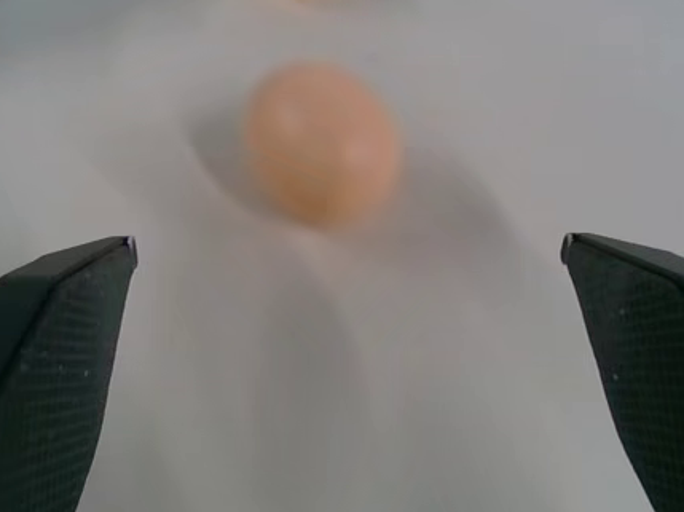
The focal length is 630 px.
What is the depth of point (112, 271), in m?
0.093
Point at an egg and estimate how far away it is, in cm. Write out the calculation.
Position in the image: (321, 139)
Opposite edges: (269, 77), (371, 210)
Size in pixels = sqrt((371 - 269)^2 + (210 - 77)^2) = 168 px
True size: about 4.5 cm
Distance = focal length * true size / size in pixels = 630 * 4.5 / 168 = 16.9 cm
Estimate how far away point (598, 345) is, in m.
0.094
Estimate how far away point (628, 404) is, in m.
0.083
